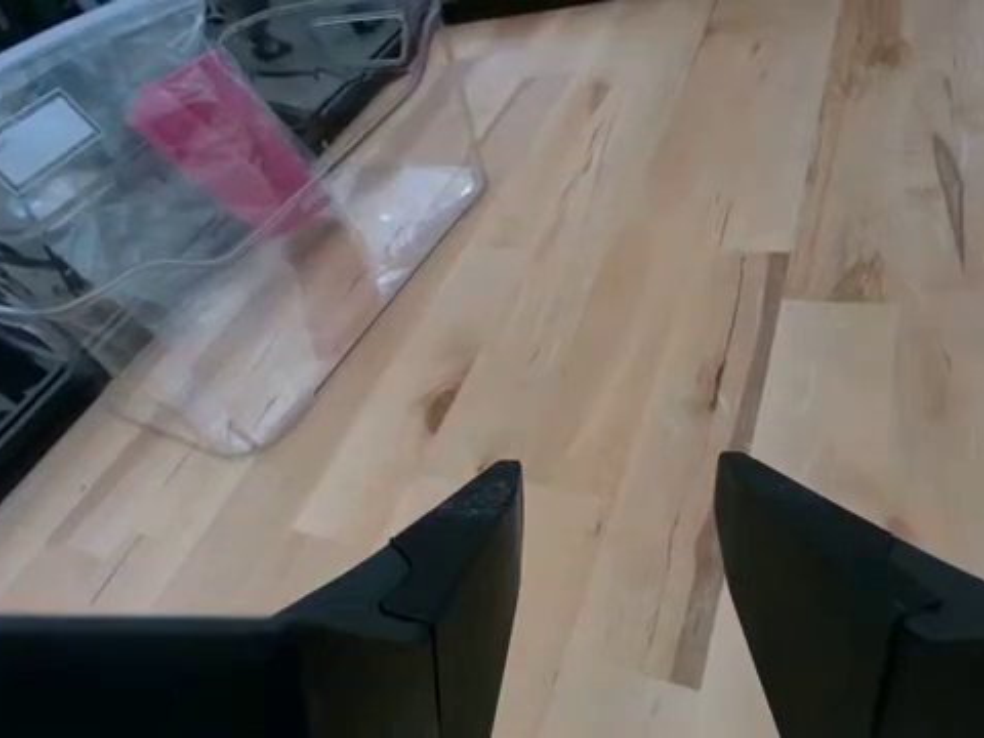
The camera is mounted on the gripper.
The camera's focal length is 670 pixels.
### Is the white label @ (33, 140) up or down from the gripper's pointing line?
up

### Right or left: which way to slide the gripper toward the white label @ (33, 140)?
left

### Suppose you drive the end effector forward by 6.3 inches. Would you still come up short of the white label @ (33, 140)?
yes

